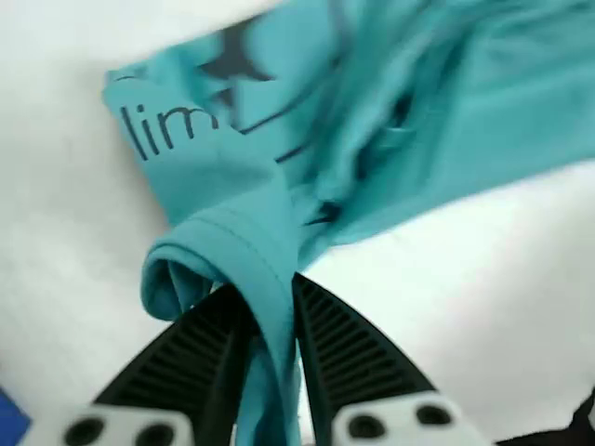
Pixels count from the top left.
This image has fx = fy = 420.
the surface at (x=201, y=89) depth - 20 centimeters.
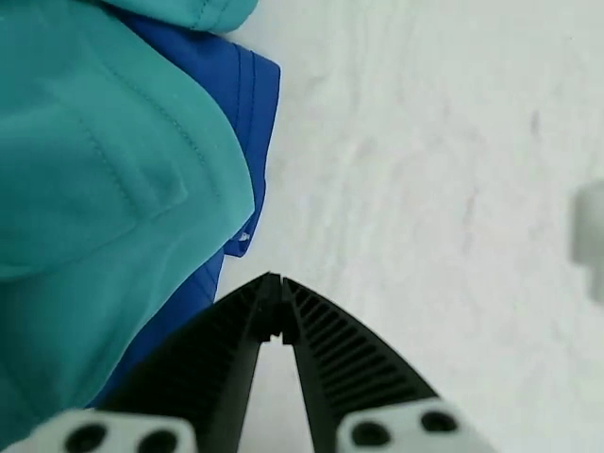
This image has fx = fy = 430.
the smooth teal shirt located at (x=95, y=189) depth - 11 centimeters.
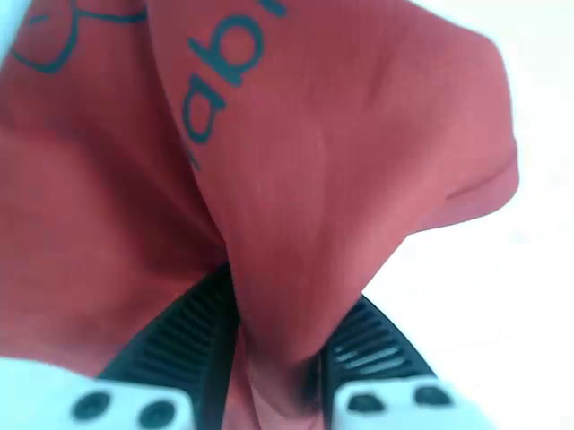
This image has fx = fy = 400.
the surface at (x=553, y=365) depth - 21 centimeters.
